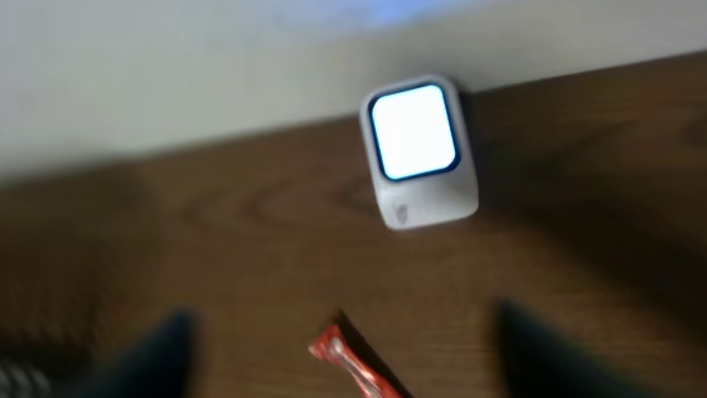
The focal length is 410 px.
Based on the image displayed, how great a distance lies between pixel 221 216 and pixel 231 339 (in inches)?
5.63

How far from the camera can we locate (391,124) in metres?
0.370

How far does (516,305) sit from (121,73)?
16.91 inches

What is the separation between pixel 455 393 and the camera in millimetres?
349

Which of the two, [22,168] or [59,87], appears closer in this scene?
[59,87]

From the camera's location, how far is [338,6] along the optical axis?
0.330 m

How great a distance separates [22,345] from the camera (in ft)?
1.577

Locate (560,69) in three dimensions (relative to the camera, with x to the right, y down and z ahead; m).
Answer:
(0.206, -0.129, 0.412)

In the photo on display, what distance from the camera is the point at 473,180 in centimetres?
34.8

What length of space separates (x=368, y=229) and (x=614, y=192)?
0.751ft

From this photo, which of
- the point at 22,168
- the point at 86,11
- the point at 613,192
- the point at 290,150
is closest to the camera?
the point at 86,11

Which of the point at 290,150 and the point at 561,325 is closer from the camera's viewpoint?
the point at 561,325

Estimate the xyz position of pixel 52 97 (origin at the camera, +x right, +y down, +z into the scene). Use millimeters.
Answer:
(-325, -109, 420)

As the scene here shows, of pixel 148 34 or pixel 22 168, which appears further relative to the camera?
pixel 22 168

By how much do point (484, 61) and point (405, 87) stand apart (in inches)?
3.44

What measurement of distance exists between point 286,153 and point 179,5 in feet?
0.684

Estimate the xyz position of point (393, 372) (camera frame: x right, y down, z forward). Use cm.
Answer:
(3.5, 15.4, 36.9)

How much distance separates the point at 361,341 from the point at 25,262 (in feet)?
1.571

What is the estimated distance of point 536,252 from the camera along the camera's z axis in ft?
1.237

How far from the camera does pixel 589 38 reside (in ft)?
1.234

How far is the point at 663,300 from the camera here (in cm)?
33.9

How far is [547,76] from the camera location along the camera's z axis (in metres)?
0.419

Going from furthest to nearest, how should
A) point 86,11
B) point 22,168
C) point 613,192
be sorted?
point 22,168 → point 613,192 → point 86,11
